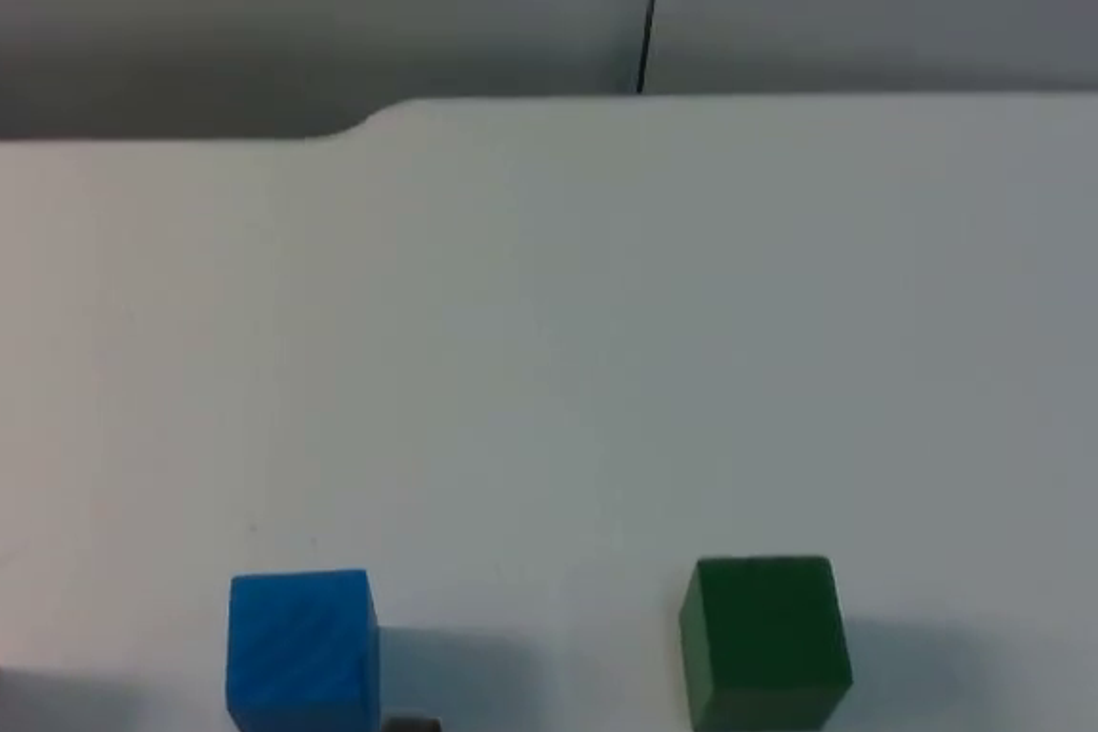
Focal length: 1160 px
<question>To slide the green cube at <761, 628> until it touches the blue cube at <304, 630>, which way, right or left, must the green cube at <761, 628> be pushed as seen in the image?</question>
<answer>left</answer>
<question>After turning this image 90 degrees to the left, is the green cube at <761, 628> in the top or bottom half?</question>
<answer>top</answer>
